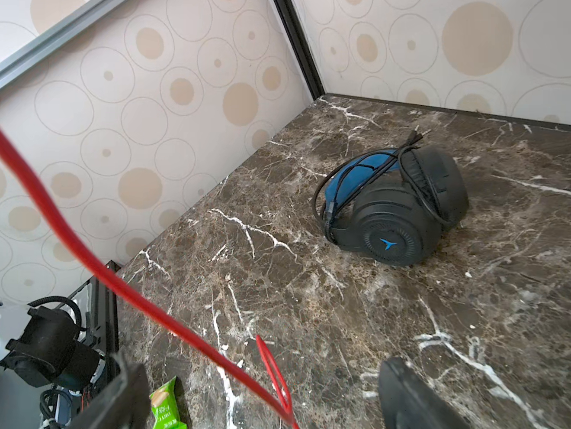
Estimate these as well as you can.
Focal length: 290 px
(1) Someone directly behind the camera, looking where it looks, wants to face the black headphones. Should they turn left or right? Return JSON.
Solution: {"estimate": "right"}
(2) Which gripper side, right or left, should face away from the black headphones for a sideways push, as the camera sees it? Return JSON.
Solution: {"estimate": "left"}
